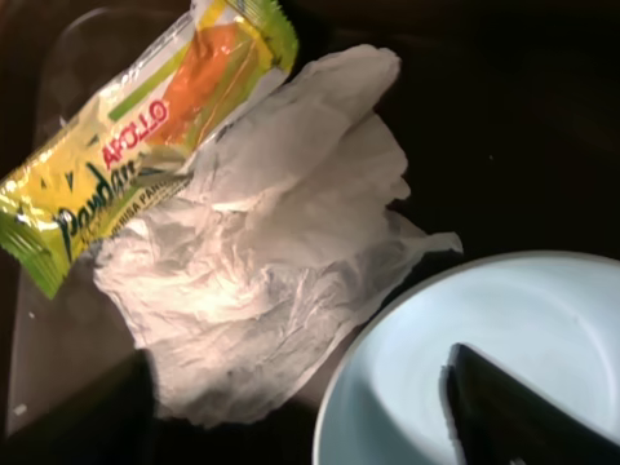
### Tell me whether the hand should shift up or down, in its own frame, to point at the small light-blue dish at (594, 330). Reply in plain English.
In the gripper's own frame, the vertical direction toward the small light-blue dish at (594, 330) is down.

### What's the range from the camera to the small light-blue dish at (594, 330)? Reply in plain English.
In this image, the depth of the small light-blue dish is roughly 145 millimeters.

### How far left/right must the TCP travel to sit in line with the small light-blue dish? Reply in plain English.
Laterally, the small light-blue dish lies away from the gripper tips by 105 millimeters right.

